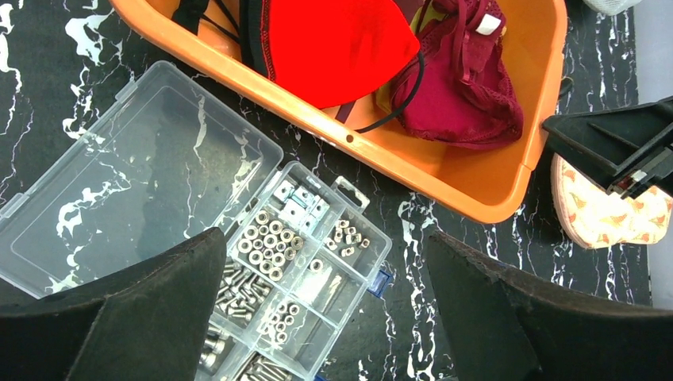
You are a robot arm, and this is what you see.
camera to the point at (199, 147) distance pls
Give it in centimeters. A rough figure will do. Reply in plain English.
About 31 cm from the camera.
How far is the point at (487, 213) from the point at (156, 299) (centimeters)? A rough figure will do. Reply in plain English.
I get 29 cm.
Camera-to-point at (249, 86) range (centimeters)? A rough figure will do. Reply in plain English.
Depth: 23 cm.
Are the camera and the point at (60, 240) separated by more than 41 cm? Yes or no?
no
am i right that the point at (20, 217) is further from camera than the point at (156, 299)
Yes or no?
yes
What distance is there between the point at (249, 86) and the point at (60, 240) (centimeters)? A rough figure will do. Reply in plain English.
Straight line: 19 cm.
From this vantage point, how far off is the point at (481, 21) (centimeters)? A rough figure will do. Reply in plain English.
I'd estimate 34 cm.
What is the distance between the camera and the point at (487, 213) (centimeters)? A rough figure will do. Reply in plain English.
Estimated at 31 cm.
